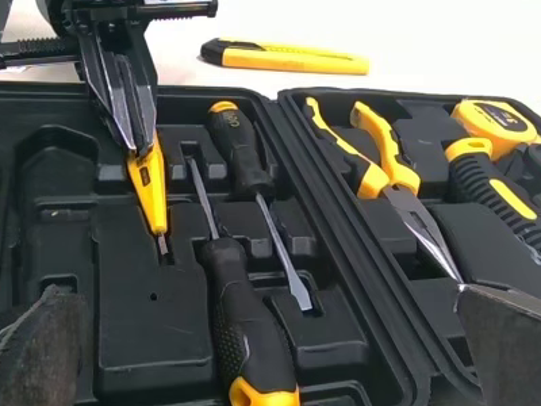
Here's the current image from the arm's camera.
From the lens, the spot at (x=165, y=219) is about 23 cm away.
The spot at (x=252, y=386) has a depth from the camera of 17 cm.
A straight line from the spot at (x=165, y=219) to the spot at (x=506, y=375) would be 17 cm long.
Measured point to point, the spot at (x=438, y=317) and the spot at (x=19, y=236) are 17 cm apart.
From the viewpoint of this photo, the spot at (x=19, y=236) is 22 cm away.
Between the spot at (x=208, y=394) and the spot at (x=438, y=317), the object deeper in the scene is the spot at (x=438, y=317).
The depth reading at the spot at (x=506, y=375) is 8 cm.
